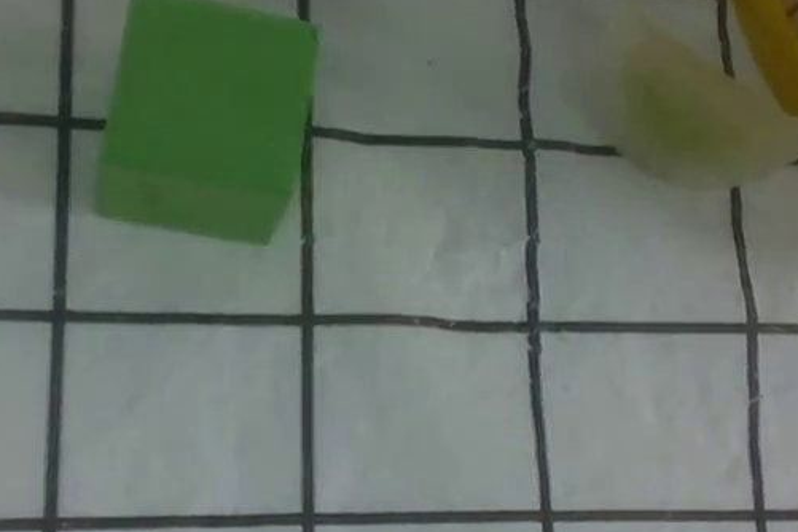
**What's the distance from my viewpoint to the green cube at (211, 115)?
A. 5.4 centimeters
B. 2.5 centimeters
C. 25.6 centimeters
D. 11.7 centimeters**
C. 25.6 centimeters

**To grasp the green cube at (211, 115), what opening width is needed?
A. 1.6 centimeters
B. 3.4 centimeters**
B. 3.4 centimeters

